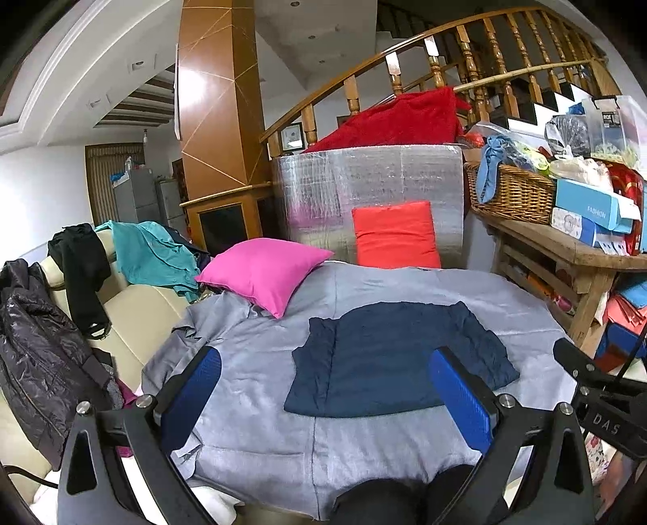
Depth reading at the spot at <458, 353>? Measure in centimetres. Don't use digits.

Forty-five centimetres.

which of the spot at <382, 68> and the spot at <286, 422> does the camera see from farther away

The spot at <382, 68>.

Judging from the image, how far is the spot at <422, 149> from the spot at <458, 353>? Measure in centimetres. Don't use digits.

One hundred one centimetres.

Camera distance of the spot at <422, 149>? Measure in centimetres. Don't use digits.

One hundred four centimetres.

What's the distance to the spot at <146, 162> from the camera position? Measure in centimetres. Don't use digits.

Three hundred sixty-seven centimetres.

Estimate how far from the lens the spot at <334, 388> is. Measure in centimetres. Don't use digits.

Forty-four centimetres.

